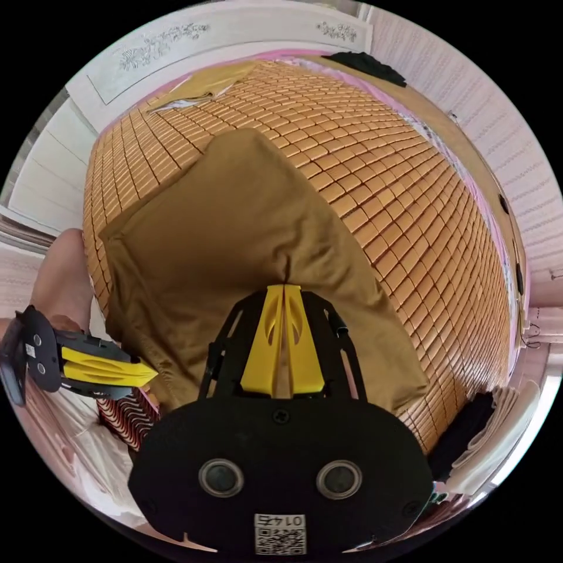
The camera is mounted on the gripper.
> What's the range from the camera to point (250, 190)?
~17.6 centimetres
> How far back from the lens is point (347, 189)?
~18.4 centimetres
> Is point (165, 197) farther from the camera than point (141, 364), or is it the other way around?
point (165, 197)
